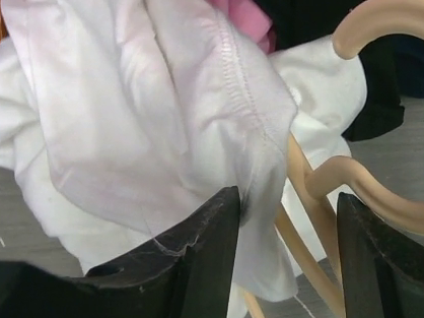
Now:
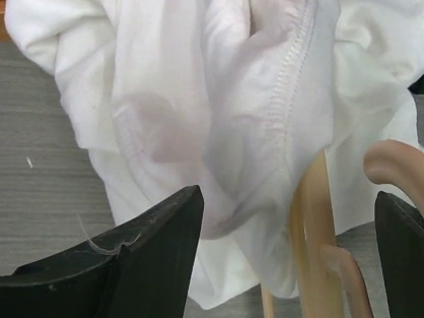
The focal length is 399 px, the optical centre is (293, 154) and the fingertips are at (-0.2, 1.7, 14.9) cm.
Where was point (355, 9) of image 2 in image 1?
[284, 74]
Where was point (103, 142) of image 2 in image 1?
[71, 228]
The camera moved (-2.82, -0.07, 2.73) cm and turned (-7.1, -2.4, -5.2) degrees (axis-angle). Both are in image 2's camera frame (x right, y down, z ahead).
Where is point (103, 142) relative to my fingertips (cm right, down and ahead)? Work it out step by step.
Match in image 1: (71, 228)
Lens distortion: too large to triangulate
Depth ≈ 22.3 cm
Right of the camera = (x - centre x) * depth / focal length = (103 - 293) * 22.3 / 399 = -10.6 cm
Down from the camera = (y - centre y) * depth / focal length = (142 - 154) * 22.3 / 399 = -0.7 cm
Offset = (right, down, depth) - fingertips = (-10.6, -0.7, 22.3) - (-0.2, 1.7, 14.9) = (-10.4, -2.4, 7.4) cm
Between the fingers? no
